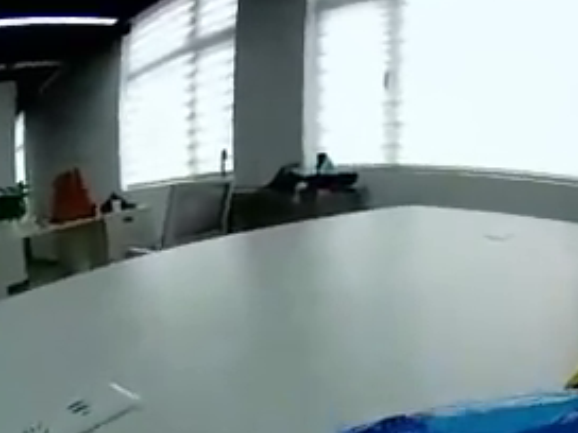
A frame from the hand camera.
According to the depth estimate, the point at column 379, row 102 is 2.49 metres from the camera.
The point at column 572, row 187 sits 1.71 metres from the camera.
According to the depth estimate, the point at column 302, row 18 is 2.78 metres from the camera.
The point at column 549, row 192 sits 1.79 metres from the camera.
